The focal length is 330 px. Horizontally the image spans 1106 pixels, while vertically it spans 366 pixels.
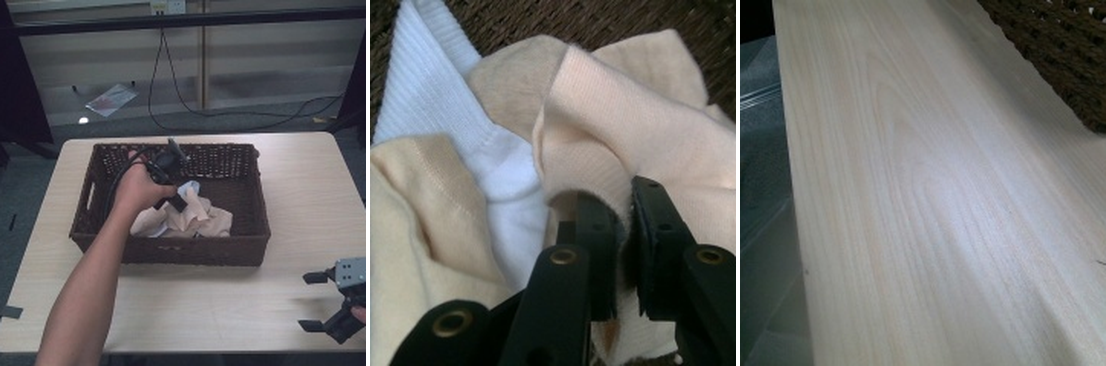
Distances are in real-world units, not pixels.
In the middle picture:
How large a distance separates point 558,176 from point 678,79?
0.112 metres

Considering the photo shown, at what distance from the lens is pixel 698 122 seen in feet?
0.396

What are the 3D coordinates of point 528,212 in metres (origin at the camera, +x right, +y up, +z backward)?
(-0.013, -0.016, -0.178)

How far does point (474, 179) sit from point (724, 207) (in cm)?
11.8

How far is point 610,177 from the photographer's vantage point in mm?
101

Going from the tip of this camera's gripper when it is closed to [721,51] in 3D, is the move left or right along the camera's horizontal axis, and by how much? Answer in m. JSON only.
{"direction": "right", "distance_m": 0.093}

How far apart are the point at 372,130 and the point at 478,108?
6.5cm

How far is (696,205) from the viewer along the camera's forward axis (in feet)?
0.373

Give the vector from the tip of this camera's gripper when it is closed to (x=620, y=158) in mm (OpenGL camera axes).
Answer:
(2, 16, -1)

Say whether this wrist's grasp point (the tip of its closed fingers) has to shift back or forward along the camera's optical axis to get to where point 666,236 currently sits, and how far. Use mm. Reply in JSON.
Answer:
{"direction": "back", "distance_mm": 39}

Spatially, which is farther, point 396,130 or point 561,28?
point 561,28

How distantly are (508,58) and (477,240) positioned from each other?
0.091 meters

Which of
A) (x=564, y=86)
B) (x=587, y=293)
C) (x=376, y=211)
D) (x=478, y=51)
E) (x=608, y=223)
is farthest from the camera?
(x=478, y=51)

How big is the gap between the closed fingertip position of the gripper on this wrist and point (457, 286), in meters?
0.064

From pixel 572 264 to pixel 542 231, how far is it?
0.109m

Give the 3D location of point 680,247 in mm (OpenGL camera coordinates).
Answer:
(29, -15, -72)

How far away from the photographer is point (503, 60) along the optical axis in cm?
17.2

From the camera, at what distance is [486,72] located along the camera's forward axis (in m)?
0.172

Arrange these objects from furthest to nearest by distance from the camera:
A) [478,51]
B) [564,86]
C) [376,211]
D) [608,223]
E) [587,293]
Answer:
[478,51], [376,211], [564,86], [608,223], [587,293]

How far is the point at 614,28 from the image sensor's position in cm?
20.8

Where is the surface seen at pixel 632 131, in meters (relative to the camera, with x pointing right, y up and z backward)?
(0.028, 0.018, -0.112)

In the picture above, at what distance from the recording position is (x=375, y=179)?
0.478 feet

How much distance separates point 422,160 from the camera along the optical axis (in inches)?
6.02

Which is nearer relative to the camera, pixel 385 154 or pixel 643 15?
pixel 385 154

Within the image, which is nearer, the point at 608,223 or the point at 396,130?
the point at 608,223

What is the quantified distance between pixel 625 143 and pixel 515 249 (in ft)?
0.288

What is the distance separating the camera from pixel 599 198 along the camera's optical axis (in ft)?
0.312
